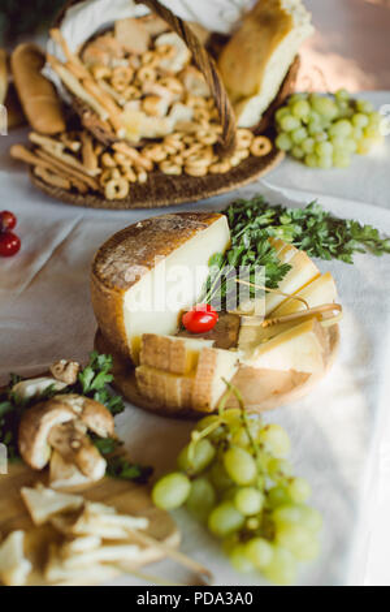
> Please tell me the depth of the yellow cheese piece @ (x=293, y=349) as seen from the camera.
Depth: 65.2 cm.
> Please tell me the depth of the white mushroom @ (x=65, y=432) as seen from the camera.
Depth: 59.9 cm.
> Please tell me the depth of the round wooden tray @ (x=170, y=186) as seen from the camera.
Depth: 92.7 cm.
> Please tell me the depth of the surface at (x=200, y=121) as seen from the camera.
Depth: 99.2 cm.
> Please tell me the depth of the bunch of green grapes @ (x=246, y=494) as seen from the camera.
Depth: 54.5 cm.
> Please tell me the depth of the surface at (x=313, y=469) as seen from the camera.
Depth: 61.5 cm.
